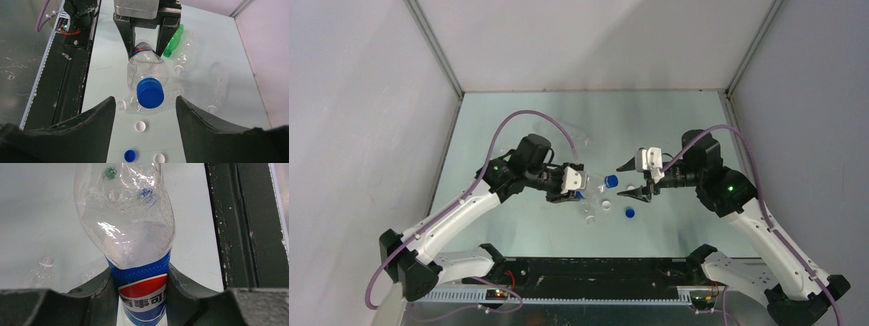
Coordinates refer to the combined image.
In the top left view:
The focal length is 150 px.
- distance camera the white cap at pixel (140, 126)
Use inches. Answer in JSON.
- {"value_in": 17.3}
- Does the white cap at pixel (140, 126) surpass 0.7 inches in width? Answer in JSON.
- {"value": true}
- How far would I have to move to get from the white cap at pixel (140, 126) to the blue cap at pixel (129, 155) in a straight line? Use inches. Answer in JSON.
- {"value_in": 3.3}
